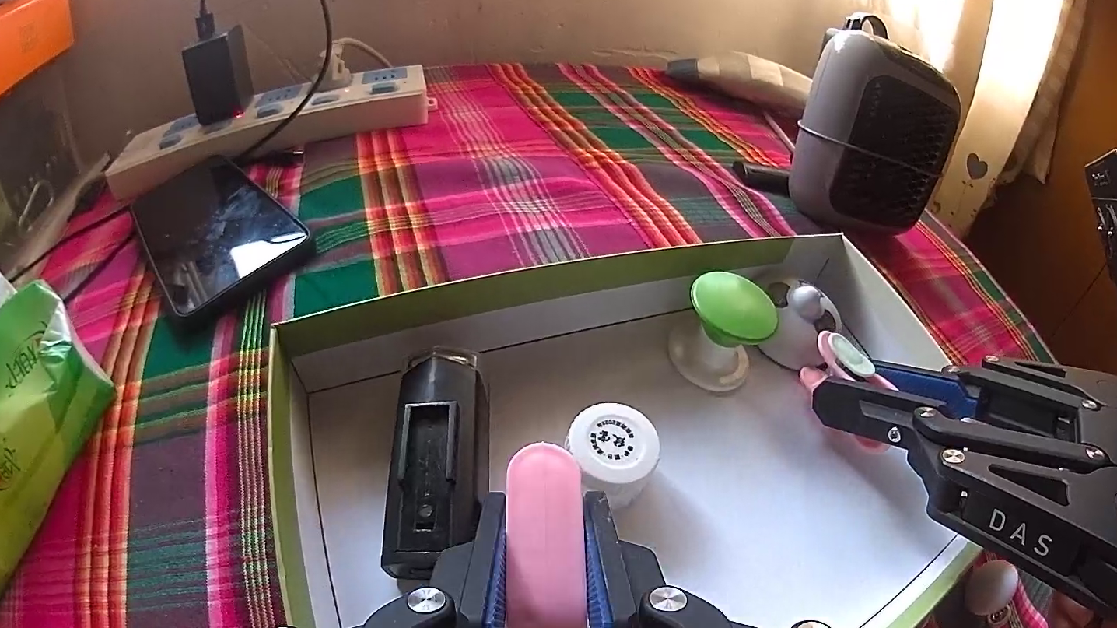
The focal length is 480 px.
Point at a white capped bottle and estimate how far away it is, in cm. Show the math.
Pixel: (616, 452)
Opposite edges: (573, 418), (650, 478)
Span in pixels = sqrt((650 - 573)^2 + (478 - 418)^2) = 98 px
Actual span: about 2.7 cm
Distance from the camera = focal length * actual span / span in pixels = 480 * 2.7 / 98 = 13.2 cm
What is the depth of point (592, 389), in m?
0.165
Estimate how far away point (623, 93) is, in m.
0.363
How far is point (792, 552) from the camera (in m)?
0.134
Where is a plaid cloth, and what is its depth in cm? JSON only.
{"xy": [505, 191], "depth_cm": 23.7}
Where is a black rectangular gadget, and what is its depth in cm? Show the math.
Pixel: (432, 464)
Opposite edges: (390, 462), (488, 472)
Span in pixels = sqrt((488 - 390)^2 + (472 - 462)^2) = 99 px
Actual span: about 2.6 cm
Distance from the camera = focal length * actual span / span in pixels = 480 * 2.6 / 99 = 12.6 cm
